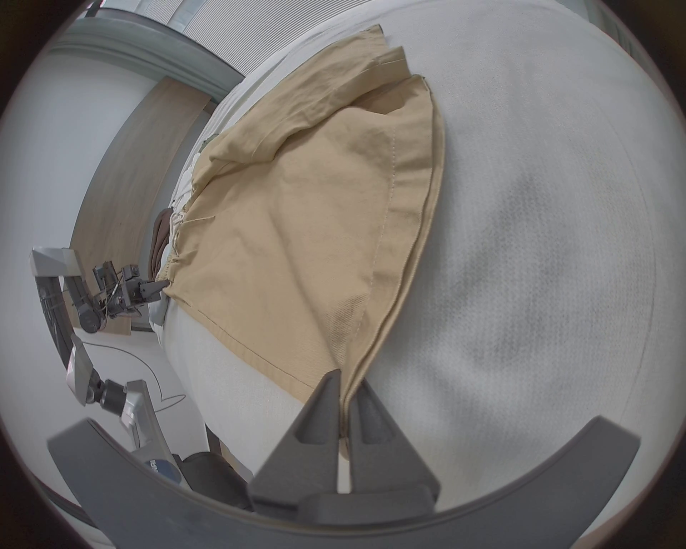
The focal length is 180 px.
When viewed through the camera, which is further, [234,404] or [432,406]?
[234,404]

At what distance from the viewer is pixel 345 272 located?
9.8cm

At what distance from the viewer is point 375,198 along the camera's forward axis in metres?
0.09

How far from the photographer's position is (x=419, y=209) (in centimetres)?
7.9

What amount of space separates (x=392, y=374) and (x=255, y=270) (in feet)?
0.41

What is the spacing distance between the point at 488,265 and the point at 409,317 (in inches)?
1.77

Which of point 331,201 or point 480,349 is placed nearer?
point 480,349

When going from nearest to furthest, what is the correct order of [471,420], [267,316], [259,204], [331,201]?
[471,420], [331,201], [267,316], [259,204]

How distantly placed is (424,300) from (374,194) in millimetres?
60

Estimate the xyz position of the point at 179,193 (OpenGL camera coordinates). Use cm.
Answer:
(-41.3, 20.7, -35.1)

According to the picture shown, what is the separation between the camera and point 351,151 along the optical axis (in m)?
0.10

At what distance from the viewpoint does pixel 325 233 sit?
10.7cm

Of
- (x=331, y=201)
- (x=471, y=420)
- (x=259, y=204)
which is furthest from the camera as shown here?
(x=259, y=204)

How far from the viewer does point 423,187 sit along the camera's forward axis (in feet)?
0.26

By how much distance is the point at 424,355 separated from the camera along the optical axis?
0.08 metres

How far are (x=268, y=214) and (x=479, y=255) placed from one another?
0.487ft

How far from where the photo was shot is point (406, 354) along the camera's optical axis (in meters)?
0.09

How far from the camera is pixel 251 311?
0.14m

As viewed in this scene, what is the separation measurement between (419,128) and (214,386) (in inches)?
12.73

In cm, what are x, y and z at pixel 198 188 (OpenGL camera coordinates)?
(-21.7, 13.1, -22.0)

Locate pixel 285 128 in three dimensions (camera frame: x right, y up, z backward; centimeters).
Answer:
(-4.6, 11.9, -12.1)

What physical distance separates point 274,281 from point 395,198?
9.9 centimetres

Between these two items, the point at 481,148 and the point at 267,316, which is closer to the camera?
the point at 481,148
